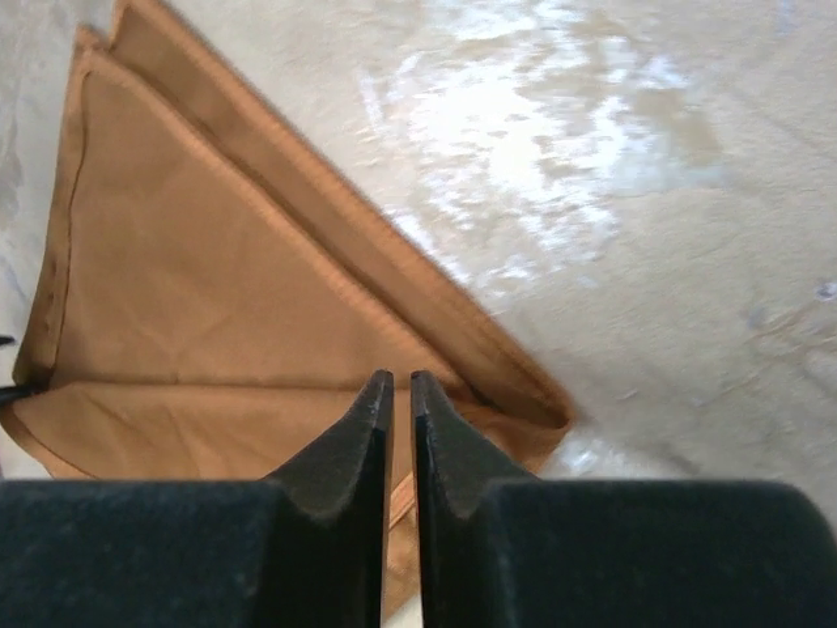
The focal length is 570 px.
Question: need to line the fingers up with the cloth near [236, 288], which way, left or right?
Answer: Looks like left.

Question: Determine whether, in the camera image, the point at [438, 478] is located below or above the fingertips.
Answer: In the camera image, the point at [438, 478] is below the fingertips.

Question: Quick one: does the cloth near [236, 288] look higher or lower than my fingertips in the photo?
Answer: In the photo, the cloth near [236, 288] appears higher than the fingertips.

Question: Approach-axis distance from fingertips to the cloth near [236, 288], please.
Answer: Approx. 6.5 centimeters.

